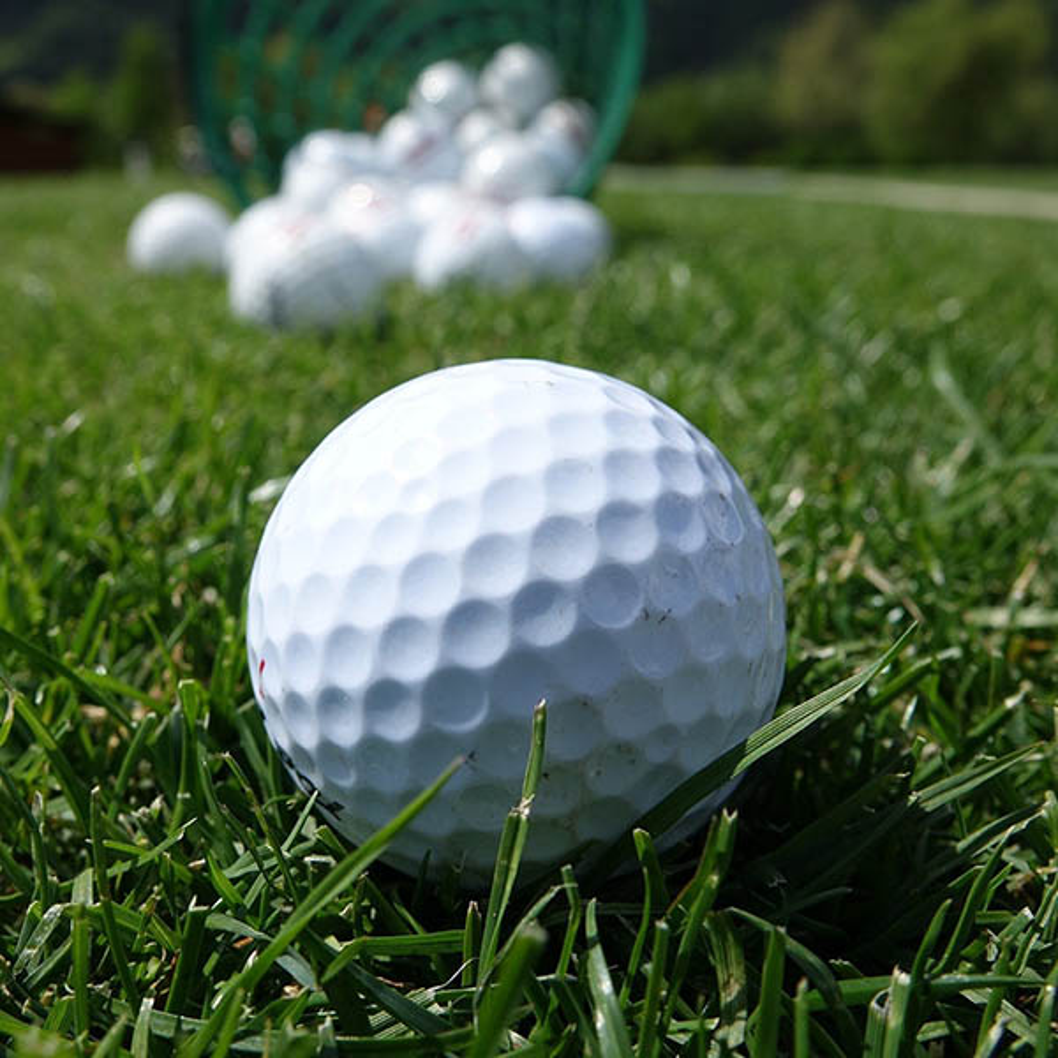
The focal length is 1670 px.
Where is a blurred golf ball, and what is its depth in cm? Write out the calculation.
Position in the image: (305, 277)
Edges: (230, 288), (378, 268)
Apparent size = √((378 − 230)² + (288 − 268)²) = 149 px
Actual size ≈ 4.2 cm
Distance from the camera = focal length × actual size ÷ apparent size = 1670 × 4.2 ÷ 149 = 47.1 cm
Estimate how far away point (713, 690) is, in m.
0.233
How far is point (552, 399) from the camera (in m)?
0.246
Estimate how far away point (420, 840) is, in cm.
23.2
